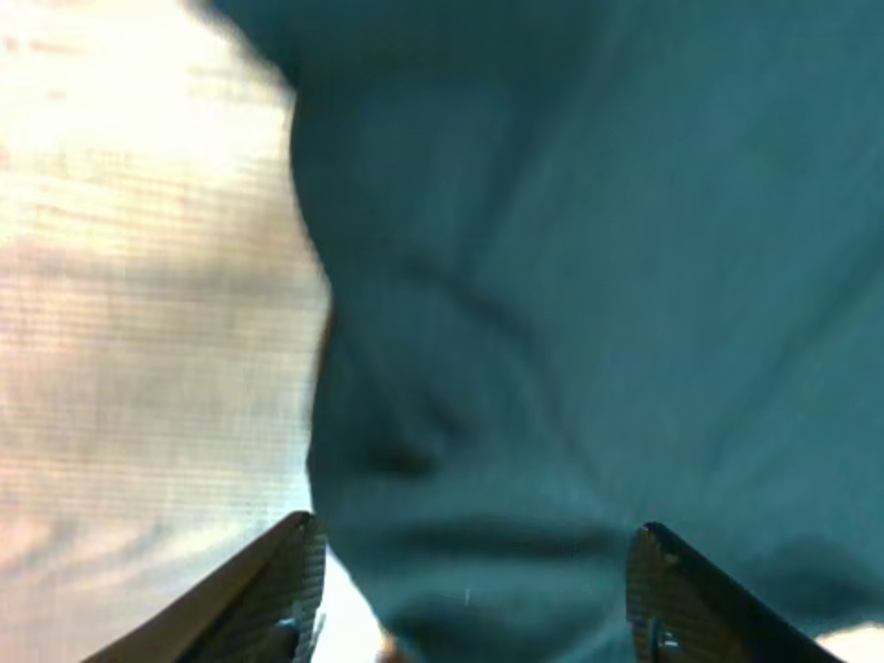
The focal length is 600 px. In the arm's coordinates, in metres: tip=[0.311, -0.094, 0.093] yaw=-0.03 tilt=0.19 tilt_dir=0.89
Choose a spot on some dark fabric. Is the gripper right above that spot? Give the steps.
Dark fabric: at (686, 214)
Spot straight below the gripper: (441, 344)
Error right in the picture ≈ 0.077 m
Error up in the picture ≈ 0.040 m
Picture right, in the arm's axes = (cos(yaw), sin(yaw)) = (cos(-0.03), sin(-0.03)) = (1.000, -0.030)
Picture up, in the arm's axes = (-sin(yaw), cos(yaw)) = (0.030, 1.000)
Move = error right * picture right + error up * picture up = 0.077 * (1.000, -0.030) + 0.040 * (0.030, 1.000) = (0.078, 0.038) m
Goal = tip + move = (0.311, -0.094) + (0.078, 0.038) = (0.389, -0.056) m
Distance to move = sqrt(0.078^2 + 0.038^2) = 0.087 m
Lined up (within 0.02 m)? 0.087 >= 0.02, so no
